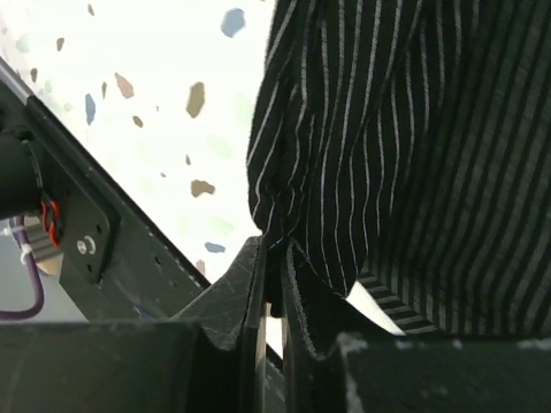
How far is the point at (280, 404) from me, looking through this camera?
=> Around 24.9cm
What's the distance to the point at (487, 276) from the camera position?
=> Around 14.1cm
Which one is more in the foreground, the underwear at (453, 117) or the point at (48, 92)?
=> The underwear at (453, 117)
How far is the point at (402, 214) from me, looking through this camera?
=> Around 14.1cm
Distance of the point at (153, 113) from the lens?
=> Around 25.5cm
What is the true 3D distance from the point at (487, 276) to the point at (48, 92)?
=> Around 31.0cm
